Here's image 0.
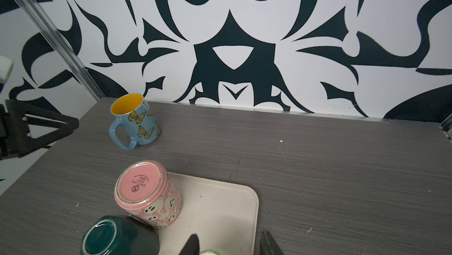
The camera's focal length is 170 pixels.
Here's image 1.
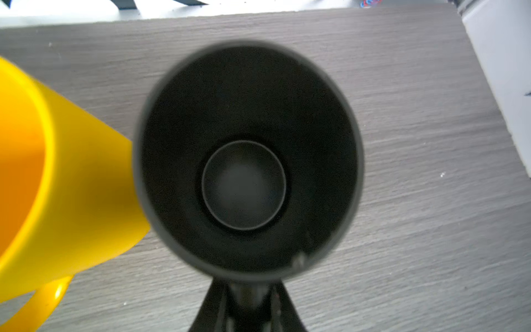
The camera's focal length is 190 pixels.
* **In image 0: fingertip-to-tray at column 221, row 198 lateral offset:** 0.6 inches to the left
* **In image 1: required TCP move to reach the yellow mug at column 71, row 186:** 2.3 inches to the left, then 2.1 inches up, then 0.3 inches back
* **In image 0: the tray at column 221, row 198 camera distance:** 14.9 inches
